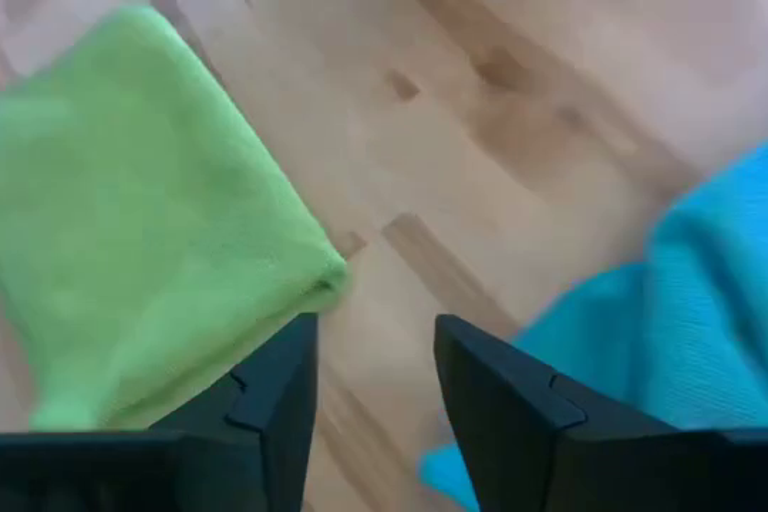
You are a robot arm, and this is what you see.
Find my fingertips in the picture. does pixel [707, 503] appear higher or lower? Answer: lower
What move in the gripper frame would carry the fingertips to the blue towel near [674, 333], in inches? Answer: right 3.9 in, then down 0.9 in, then forward 1.5 in
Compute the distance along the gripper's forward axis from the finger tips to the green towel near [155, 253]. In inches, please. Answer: approximately 4.8 in
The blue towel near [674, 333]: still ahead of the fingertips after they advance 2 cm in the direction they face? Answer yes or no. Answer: yes
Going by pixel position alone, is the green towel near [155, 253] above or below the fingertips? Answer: above
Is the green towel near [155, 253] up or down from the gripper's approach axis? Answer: down
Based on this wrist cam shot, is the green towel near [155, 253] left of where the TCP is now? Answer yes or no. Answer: yes
